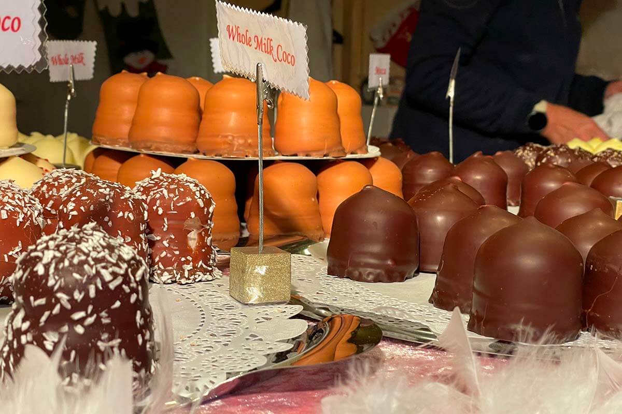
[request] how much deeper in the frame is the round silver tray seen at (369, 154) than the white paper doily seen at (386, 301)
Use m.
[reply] about 0.240 metres
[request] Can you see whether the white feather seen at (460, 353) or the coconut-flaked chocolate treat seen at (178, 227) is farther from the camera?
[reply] the coconut-flaked chocolate treat
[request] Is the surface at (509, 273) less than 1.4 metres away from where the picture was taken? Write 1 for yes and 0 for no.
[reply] 1
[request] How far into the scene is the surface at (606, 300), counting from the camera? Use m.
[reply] about 0.680 metres
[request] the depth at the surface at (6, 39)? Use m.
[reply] about 0.771 metres
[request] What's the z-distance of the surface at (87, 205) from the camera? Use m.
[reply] about 0.726 metres
